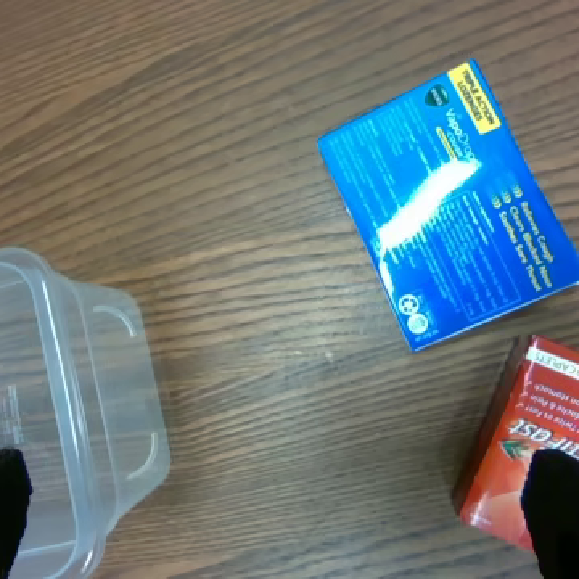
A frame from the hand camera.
Q1. Quick one: depth of the blue packet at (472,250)?
A1. approx. 23.3 cm

Q2. With respect to the gripper, is the blue packet located on the left or on the right?
A2. right

